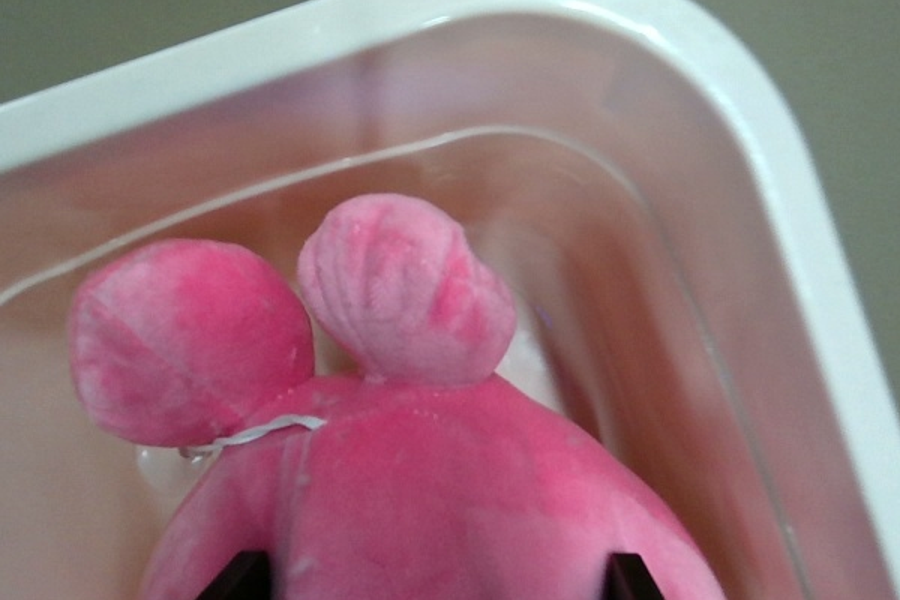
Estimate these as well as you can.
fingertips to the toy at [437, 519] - 25 mm
